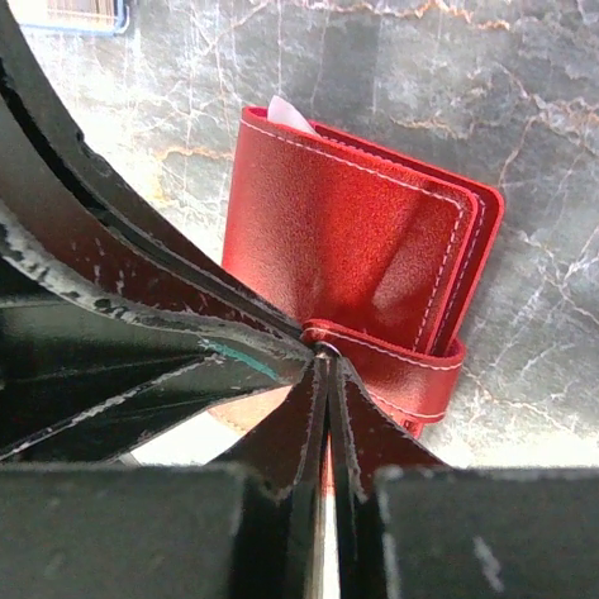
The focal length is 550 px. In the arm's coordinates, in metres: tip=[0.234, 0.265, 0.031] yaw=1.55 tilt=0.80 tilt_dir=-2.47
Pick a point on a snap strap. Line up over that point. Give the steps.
Snap strap: pixel (393, 371)
Spot straight below the gripper: (372, 342)
Offset right in the image ≈ 0.016 m
Offset up in the image ≈ 0.000 m
Image right, in the arm's axes = (cos(yaw), sin(yaw)) = (cos(1.55), sin(1.55)) = (0.021, 1.000)
Image up, in the arm's axes = (-sin(yaw), cos(yaw)) = (-1.000, 0.021)
Move = offset right * image right + offset up * image up = 0.016 * (0.021, 1.000) + 0.000 * (-1.000, 0.021) = (0.000, 0.016) m
Target = tip + move = (0.234, 0.265) + (0.000, 0.016) = (0.234, 0.281) m
Length of the move = sqrt(0.000^2 + 0.016^2) = 0.016 m
Already lined up (within 0.02 m)? 0.016 < 0.02, so yes
